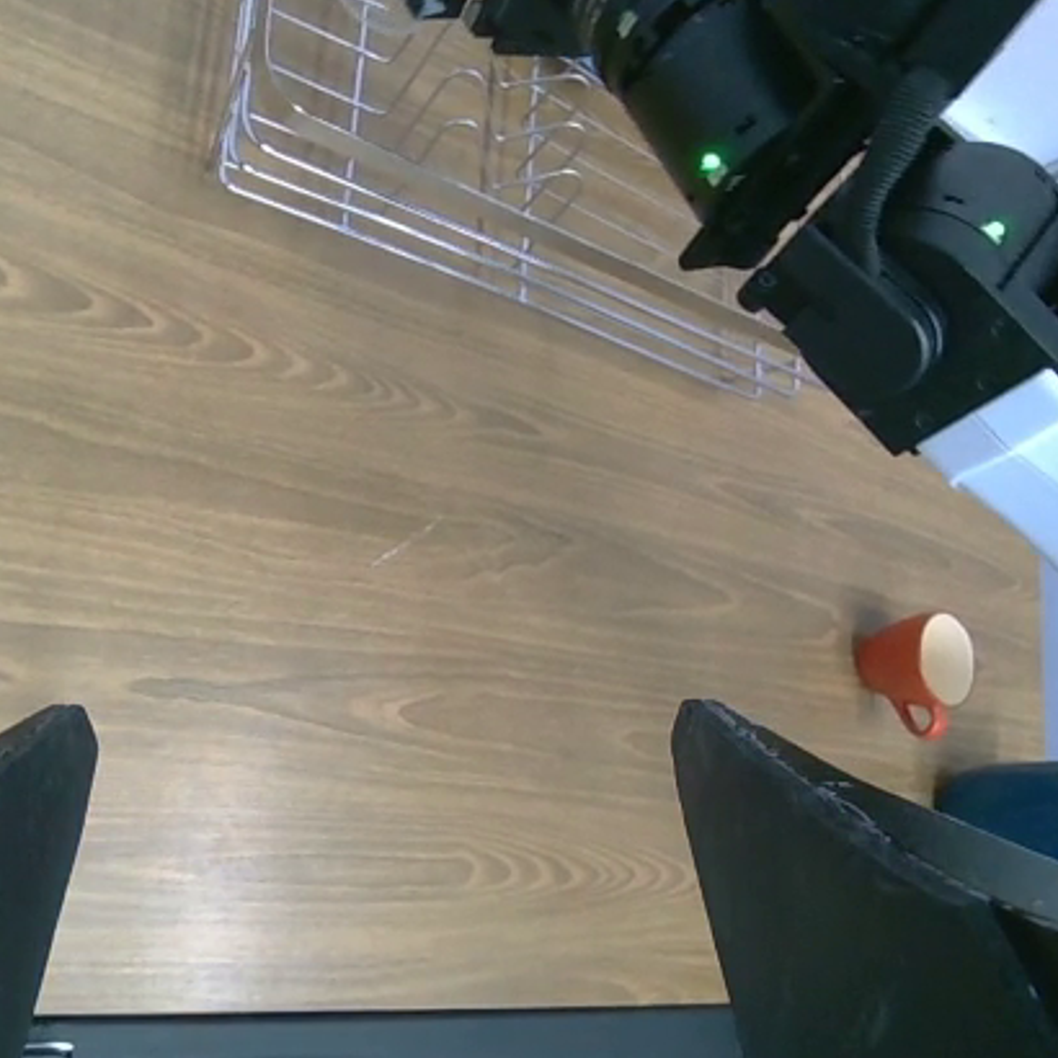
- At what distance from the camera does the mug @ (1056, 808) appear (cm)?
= 64.9
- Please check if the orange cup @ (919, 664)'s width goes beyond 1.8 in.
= yes
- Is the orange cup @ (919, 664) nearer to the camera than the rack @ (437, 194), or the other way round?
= rack
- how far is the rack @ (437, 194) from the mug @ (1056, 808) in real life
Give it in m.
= 0.551
